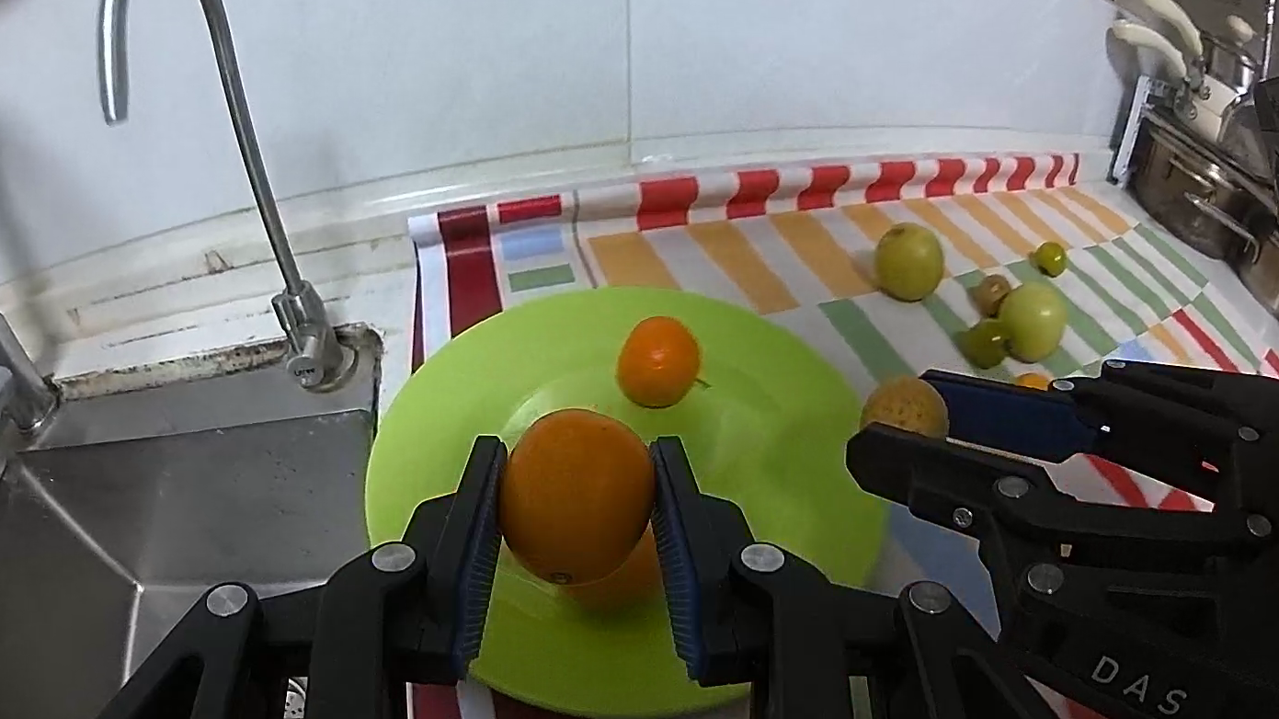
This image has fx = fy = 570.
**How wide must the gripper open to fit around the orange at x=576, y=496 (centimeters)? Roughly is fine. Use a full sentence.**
The orange at x=576, y=496 measures 3cm across.

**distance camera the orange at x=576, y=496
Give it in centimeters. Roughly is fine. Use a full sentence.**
Relative to the camera, the orange at x=576, y=496 sits at a depth of 10cm.

